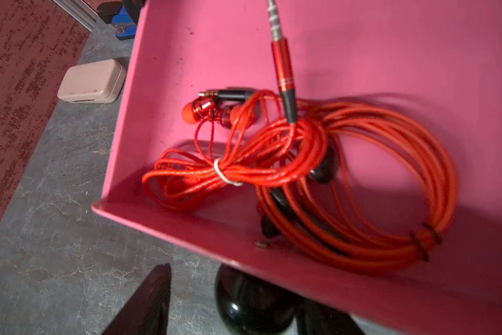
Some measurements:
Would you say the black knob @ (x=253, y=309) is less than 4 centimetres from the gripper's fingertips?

yes

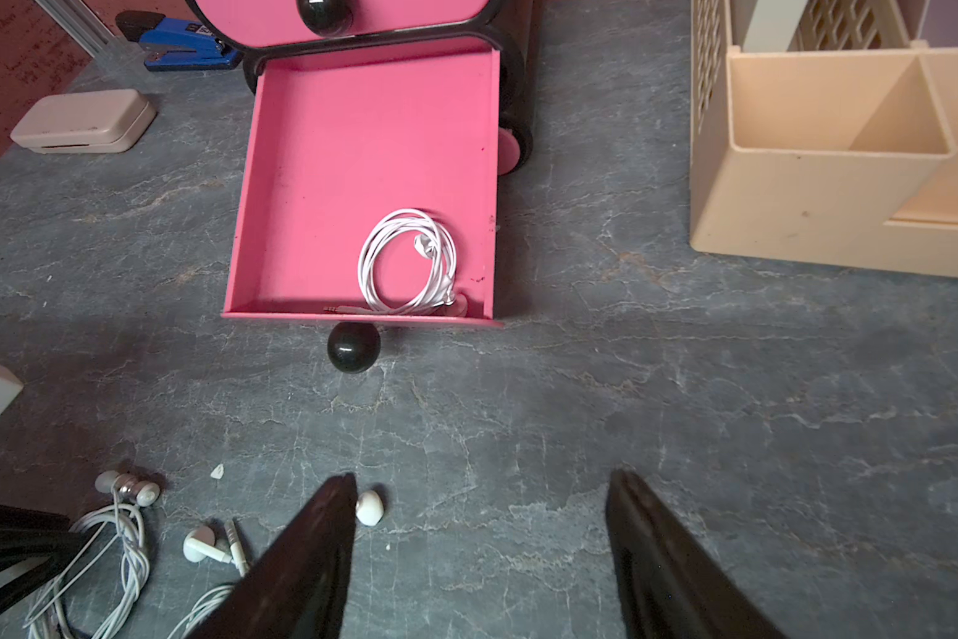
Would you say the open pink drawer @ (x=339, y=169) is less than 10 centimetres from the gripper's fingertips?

no

